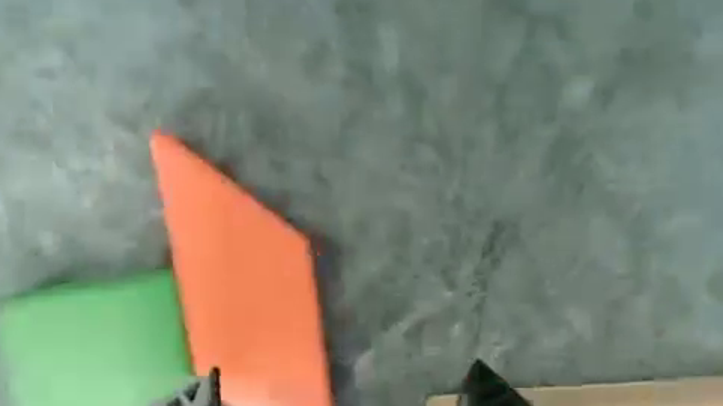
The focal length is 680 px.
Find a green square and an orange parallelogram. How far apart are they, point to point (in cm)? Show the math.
Green square: at (90, 363), depth ≈ 13.3 cm
Orange parallelogram: at (247, 295), depth ≈ 12.8 cm
Gap across the image ≈ 3.4 cm
Depth gap = 13.3 - 12.8 = 0.5 cm
Total distance = √(gap across the image² + depth gap²) = √(3.4² + 0.5²) = 3.4 cm
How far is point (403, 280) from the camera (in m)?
0.140
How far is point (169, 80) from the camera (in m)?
0.128
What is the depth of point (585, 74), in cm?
13.2
